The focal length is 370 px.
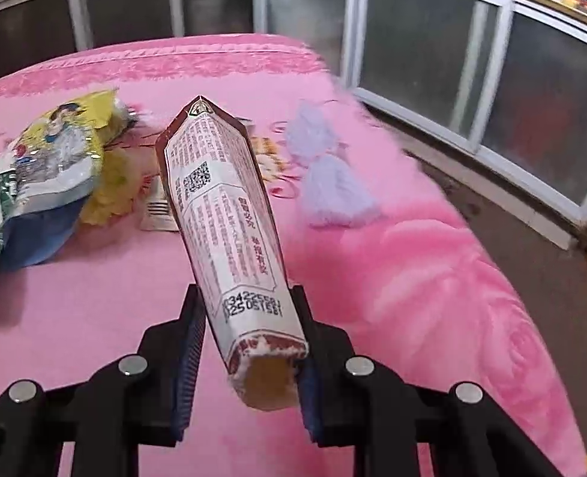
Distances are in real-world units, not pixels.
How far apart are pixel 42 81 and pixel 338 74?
4.179 feet

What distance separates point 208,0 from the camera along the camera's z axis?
148.1cm

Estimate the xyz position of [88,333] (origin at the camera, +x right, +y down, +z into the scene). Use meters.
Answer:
(-0.129, 0.065, 0.205)

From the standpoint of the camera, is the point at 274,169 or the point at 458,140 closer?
the point at 274,169

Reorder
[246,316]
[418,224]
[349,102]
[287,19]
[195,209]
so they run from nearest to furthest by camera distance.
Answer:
[246,316]
[195,209]
[418,224]
[349,102]
[287,19]

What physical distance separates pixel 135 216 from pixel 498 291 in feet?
0.991

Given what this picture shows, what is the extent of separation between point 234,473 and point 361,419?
0.130 metres

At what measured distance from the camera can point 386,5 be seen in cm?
113.8

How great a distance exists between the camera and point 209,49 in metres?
0.618

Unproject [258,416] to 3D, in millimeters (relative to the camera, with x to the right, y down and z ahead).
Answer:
(-16, 97, 183)

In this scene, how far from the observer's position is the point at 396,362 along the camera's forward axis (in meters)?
0.210

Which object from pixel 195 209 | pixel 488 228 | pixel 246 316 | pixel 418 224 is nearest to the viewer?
pixel 246 316

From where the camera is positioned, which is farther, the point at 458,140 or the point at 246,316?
the point at 458,140

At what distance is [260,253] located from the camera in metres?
0.098

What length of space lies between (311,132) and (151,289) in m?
0.222

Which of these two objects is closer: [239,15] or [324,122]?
[324,122]

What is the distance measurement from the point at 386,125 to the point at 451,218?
1.231 m

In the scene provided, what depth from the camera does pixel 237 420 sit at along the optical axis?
18.0cm

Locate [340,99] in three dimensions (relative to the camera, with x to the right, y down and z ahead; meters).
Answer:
(0.069, -0.189, 0.482)

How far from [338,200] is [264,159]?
109mm

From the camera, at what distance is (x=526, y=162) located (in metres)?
1.065

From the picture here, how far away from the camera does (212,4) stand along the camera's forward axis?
151.1 cm

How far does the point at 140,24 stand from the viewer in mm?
1316
